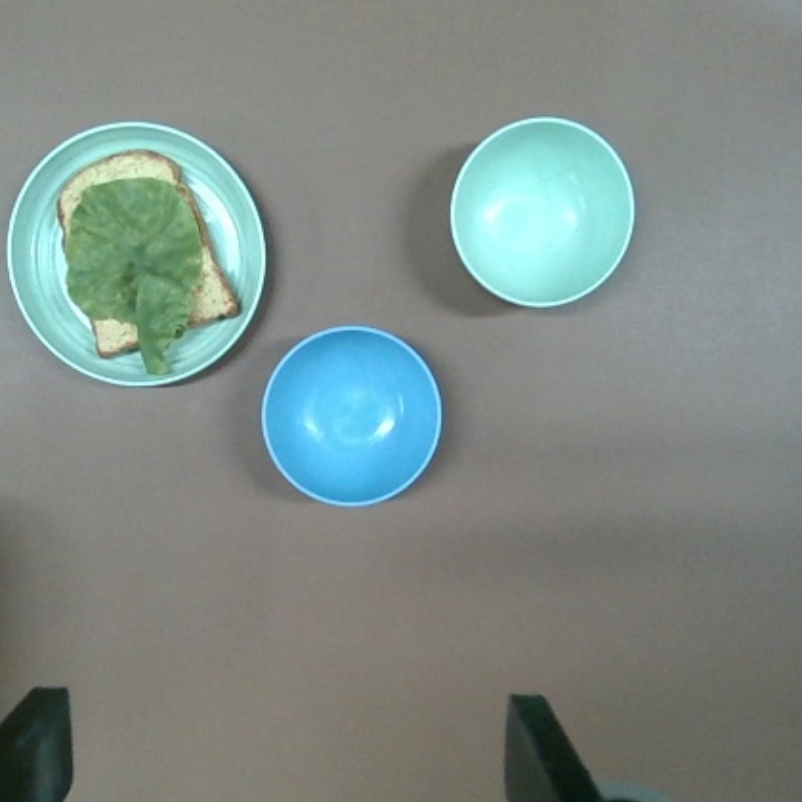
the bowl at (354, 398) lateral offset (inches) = 1 right
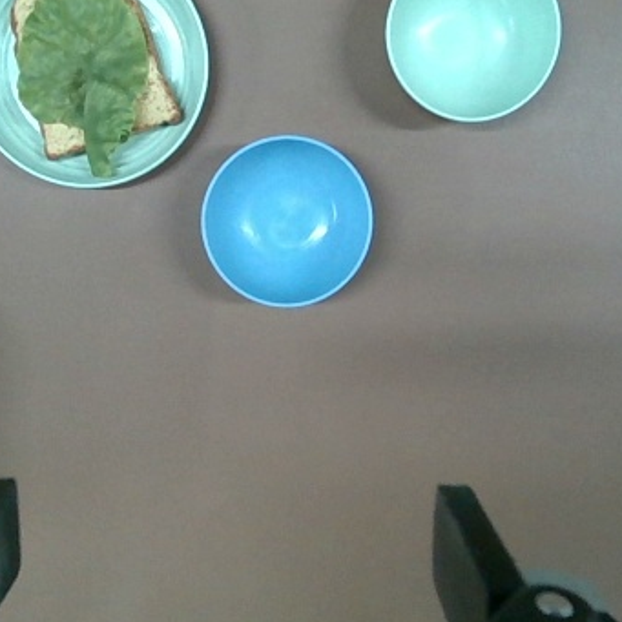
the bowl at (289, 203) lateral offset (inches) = 1 right
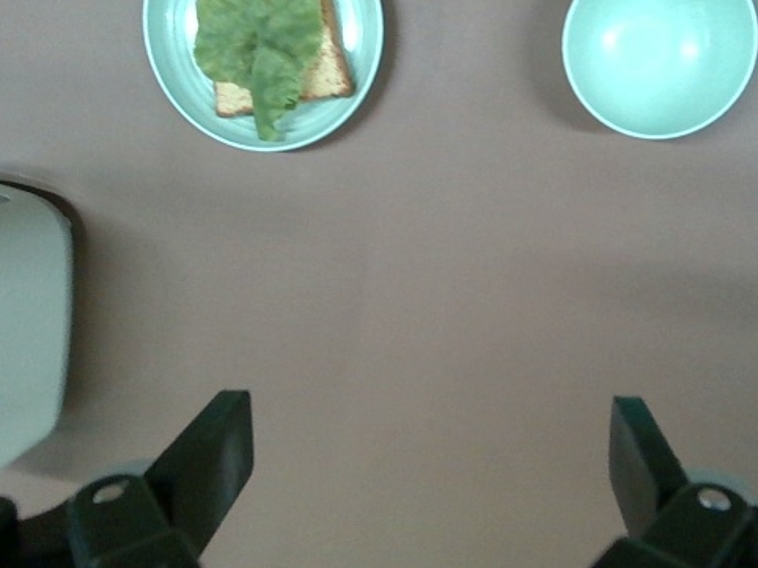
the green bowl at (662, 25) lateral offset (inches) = 6 right
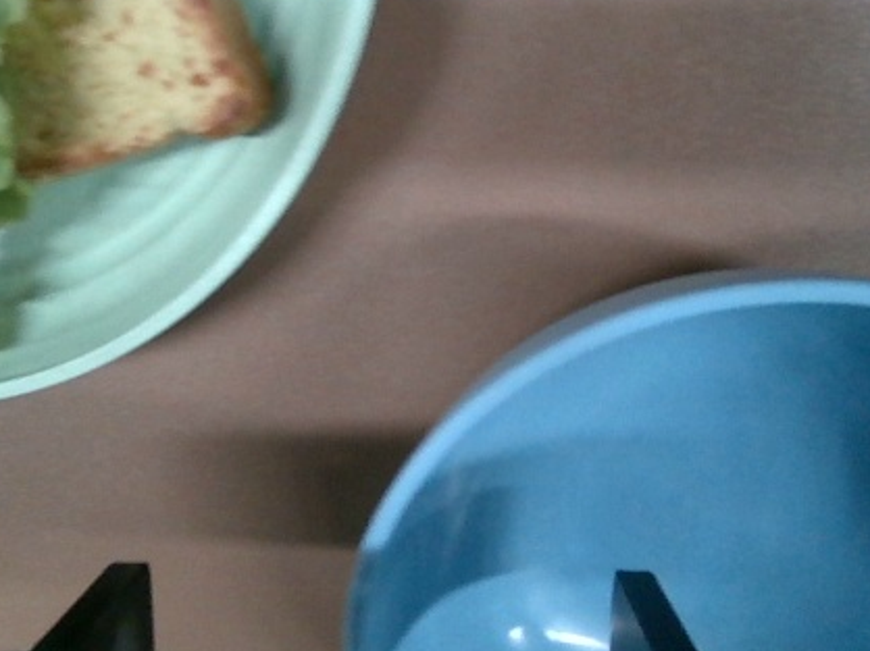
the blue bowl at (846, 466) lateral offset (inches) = 4 right
